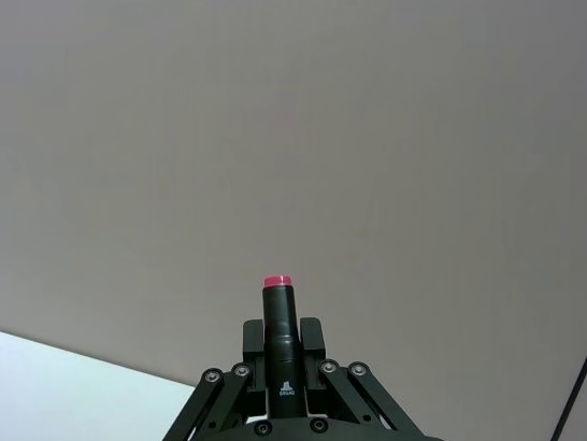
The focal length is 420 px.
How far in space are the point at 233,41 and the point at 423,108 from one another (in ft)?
0.420

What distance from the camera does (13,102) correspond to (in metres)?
0.307

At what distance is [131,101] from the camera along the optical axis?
29.3 centimetres

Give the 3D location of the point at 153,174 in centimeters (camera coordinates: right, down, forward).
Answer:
(-10.4, -3.4, 30.6)

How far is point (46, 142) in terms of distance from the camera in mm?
313

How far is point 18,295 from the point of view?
14.14 inches

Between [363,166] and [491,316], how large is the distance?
0.134m

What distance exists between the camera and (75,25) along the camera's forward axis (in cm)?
28.3

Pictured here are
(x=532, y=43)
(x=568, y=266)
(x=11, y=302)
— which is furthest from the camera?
(x=11, y=302)

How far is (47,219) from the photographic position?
33.3cm

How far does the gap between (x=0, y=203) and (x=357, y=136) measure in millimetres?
293

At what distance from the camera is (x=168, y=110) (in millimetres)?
290

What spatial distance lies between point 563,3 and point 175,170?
258 millimetres

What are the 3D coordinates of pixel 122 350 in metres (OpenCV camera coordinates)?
(-0.147, 0.111, 0.357)

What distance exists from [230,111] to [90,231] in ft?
0.498

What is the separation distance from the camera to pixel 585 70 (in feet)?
0.799

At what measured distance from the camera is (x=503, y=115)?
257 mm

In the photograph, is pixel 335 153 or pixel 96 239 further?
pixel 96 239

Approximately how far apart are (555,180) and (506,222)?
0.037 meters

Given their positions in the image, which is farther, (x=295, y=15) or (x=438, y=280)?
(x=438, y=280)

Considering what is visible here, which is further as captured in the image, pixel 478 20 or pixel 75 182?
pixel 75 182

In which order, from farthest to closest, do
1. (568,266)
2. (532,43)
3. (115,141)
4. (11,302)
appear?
(11,302)
(115,141)
(568,266)
(532,43)

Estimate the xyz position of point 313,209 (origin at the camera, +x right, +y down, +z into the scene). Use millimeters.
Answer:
(13, -8, 293)
